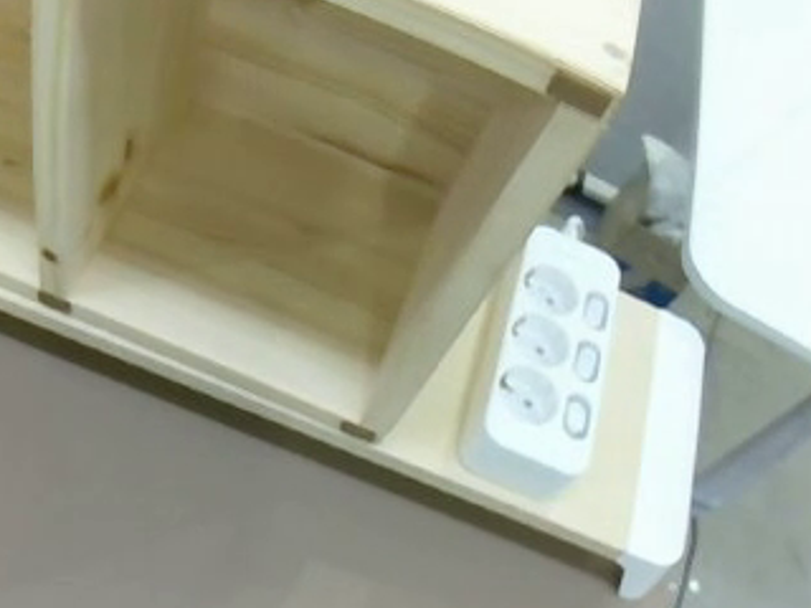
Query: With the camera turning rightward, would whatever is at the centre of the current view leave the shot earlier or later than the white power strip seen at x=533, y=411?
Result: Earlier.
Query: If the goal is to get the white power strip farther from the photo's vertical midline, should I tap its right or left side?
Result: Left.
